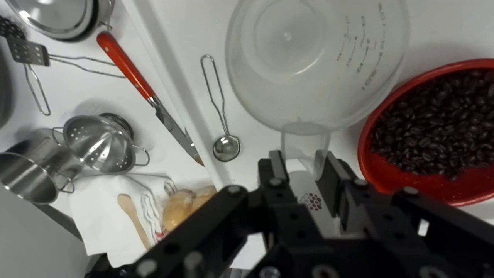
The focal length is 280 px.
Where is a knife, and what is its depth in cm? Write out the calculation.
Pixel: (127, 65)
Edge pixels: (100, 33), (199, 164)
Apparent size = √((199 − 100)² + (164 − 33)²) = 164 px
Actual size ≈ 20.4 cm
Distance from the camera = focal length × actual size ÷ apparent size = 280 × 20.4 ÷ 164 = 34.8 cm
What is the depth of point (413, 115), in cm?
28.9
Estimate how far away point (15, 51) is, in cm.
35.4
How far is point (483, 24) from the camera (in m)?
0.25
